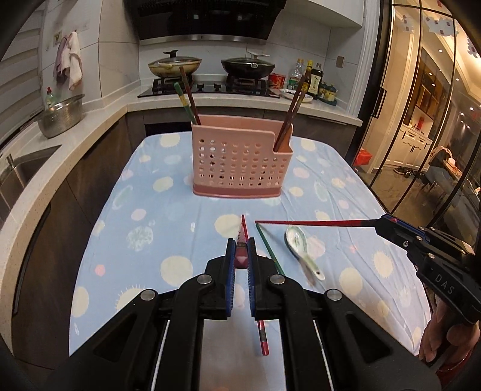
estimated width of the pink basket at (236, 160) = 18 cm
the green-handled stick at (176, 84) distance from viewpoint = 22 cm
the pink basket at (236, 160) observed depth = 32 cm
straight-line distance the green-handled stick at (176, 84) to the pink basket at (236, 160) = 16 cm
